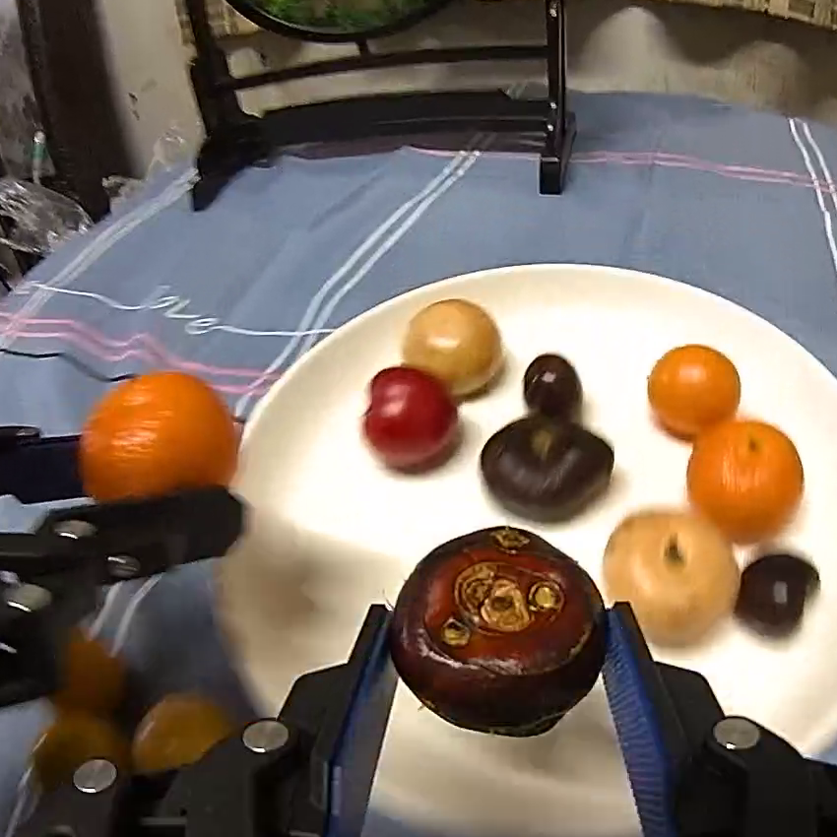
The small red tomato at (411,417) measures 4 cm across.
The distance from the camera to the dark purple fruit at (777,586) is 18 cm.
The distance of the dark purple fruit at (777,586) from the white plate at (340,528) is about 16 cm.
